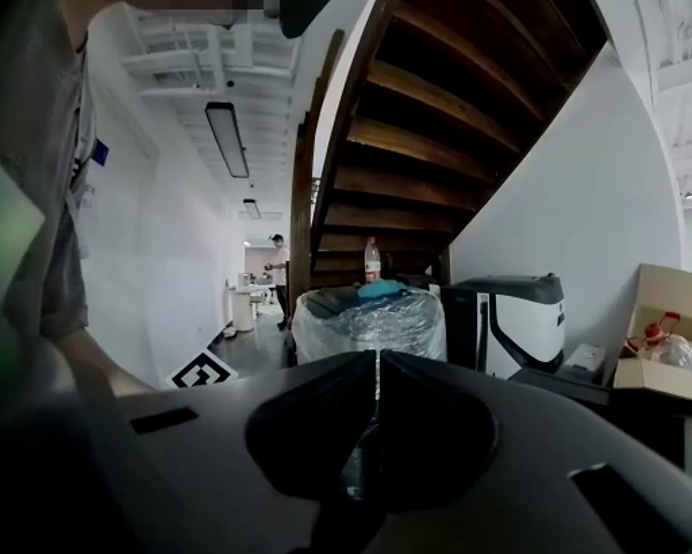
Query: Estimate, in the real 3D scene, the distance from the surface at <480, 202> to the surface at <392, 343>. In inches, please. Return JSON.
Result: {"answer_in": 55.8}
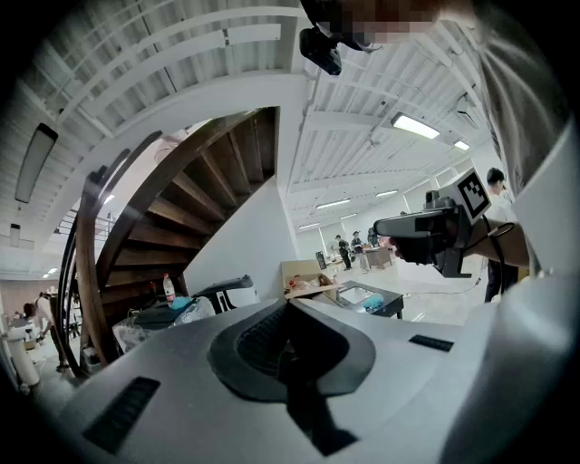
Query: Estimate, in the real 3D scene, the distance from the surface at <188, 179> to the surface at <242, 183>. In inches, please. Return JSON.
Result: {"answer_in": 30.2}
